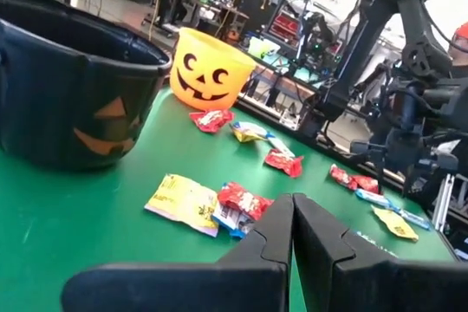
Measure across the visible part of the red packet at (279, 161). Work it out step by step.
True size ≈ 7.4 cm
Endpoints: (266, 157), (301, 168)
Size in the image = √((301 − 266)² + (168 − 157)²) = 37 px
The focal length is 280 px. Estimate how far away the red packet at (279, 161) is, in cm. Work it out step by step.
Depth = focal length × true size ÷ size in the image = 280 × 7.4 ÷ 37 = 56.0 cm
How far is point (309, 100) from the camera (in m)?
0.76
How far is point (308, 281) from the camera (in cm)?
8.1
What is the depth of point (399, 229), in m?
0.55
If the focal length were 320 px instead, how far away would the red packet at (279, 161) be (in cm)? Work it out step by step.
Depth = focal length × true size ÷ size in the image = 320 × 7.4 ÷ 37 = 64.0 cm
